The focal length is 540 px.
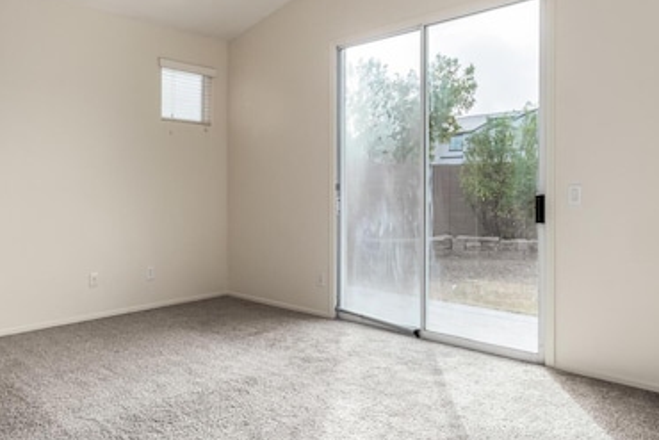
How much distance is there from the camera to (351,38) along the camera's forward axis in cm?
444

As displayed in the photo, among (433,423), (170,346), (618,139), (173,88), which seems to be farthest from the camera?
(173,88)

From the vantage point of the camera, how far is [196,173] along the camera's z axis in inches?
209

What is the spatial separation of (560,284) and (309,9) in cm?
308

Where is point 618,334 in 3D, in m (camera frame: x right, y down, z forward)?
(1.66, 0.65, 3.27)

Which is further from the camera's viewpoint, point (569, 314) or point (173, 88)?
point (173, 88)

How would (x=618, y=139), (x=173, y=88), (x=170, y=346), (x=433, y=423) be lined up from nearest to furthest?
(x=433, y=423) → (x=618, y=139) → (x=170, y=346) → (x=173, y=88)

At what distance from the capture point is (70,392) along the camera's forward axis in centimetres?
296

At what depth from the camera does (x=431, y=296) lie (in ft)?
13.6

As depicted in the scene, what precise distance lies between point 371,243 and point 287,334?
40.0 inches

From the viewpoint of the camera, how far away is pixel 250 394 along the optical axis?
3.00 meters

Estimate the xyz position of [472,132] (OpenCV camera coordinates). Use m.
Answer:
(1.00, -0.62, 3.84)

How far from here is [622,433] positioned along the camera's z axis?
2.62m

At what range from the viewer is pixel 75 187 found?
4.40 meters

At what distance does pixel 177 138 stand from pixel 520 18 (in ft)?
10.5

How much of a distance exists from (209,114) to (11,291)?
7.98ft

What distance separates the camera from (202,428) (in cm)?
257

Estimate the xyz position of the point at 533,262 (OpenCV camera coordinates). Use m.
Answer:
(1.31, 0.27, 3.60)

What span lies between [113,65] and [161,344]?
2464mm

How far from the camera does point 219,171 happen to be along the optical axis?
18.1 feet

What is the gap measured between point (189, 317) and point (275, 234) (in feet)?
3.64

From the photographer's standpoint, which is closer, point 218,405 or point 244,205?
point 218,405
